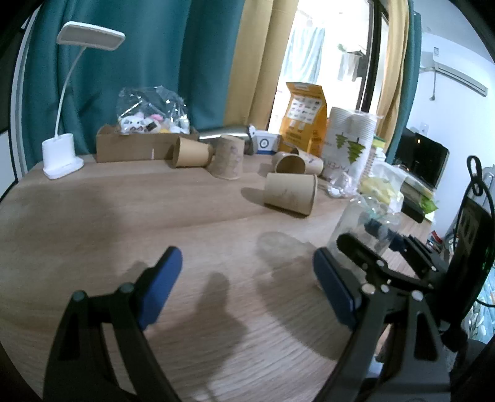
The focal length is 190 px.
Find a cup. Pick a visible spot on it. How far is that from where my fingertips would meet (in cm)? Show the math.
Where the fingertips would meet: at (245, 250), depth ≈ 13.1 cm
Cup: at (289, 191), depth ≈ 30.7 cm
Ahead = object depth − fingertip depth = 30.7 − 13.1 = 17.6 cm
Right of the fingertips ≈ 7.2 cm
Down from the fingertips ≈ -5.0 cm
Total distance = √(ahead² + right² + down²) = √(17.6² + 7.2² + (-5.0)²) = 19.7 cm
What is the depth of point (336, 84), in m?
1.64
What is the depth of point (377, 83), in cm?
93.4
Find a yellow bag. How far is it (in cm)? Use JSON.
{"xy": [303, 127], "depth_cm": 52.6}
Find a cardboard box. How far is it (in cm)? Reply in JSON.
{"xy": [114, 147], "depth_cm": 34.8}
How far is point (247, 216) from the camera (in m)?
0.29
